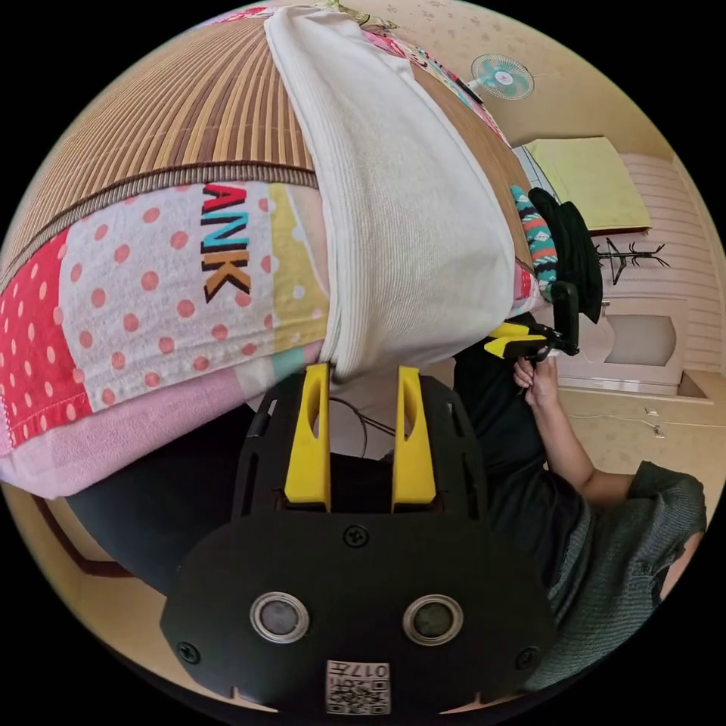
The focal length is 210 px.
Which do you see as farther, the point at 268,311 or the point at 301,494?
the point at 268,311

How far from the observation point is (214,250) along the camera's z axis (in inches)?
3.57

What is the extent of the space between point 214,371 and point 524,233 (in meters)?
0.78

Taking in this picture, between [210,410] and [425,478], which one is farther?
[210,410]

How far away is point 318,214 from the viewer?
4.71 inches

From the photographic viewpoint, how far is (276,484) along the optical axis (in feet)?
0.21

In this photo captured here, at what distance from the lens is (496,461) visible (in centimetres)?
41.0

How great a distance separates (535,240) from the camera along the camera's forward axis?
0.44 metres

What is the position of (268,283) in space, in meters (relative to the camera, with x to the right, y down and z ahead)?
(-0.062, -0.055, 0.120)

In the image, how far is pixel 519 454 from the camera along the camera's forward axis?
1.269 feet

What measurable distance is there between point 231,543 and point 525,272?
610mm

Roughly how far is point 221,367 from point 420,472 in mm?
135

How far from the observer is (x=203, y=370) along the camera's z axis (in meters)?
0.12

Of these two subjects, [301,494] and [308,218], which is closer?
[301,494]

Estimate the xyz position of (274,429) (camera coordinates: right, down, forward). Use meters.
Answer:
(-0.038, 0.024, 0.081)

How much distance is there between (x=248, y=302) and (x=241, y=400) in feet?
0.23

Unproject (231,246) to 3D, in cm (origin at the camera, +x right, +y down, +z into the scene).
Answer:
(-7.8, -7.1, 9.6)

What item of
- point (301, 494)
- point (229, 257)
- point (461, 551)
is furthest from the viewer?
point (229, 257)

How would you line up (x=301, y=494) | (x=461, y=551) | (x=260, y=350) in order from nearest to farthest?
(x=461, y=551), (x=301, y=494), (x=260, y=350)

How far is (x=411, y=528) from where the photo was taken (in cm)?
4.7

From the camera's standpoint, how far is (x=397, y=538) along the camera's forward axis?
0.04 m

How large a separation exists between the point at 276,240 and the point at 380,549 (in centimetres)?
15.5

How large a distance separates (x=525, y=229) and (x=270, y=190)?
72.4 centimetres
